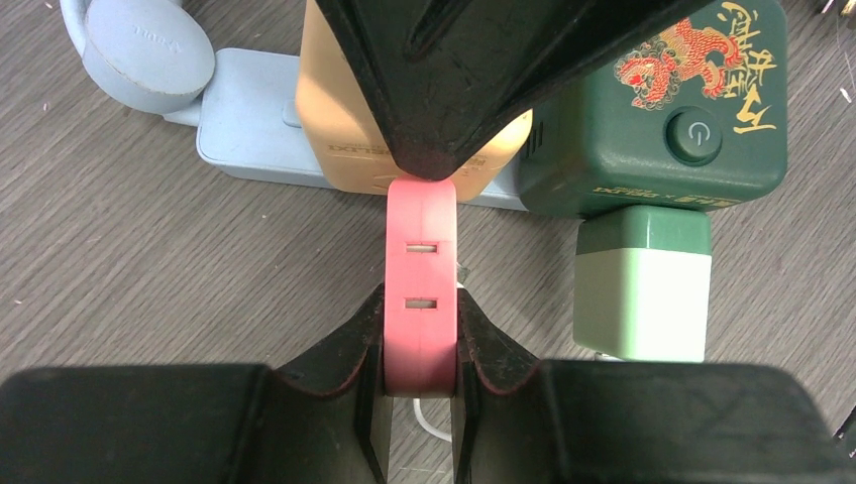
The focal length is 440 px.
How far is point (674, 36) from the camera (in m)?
0.11
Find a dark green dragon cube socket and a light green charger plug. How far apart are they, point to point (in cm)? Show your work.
Dark green dragon cube socket: pixel (661, 133), depth ≈ 10.7 cm
Light green charger plug: pixel (643, 244), depth ≈ 12.3 cm
Difference in the image plane ≈ 2.8 cm
Depth difference = 12.3 - 10.7 = 1.6 cm
Straight-line distance = √(difference in the image plane² + depth difference²) = √(2.8² + 1.6²) = 3.2 cm
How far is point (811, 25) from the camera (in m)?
0.21
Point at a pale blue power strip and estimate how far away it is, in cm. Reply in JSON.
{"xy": [250, 140], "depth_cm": 15.3}
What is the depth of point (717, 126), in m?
0.11
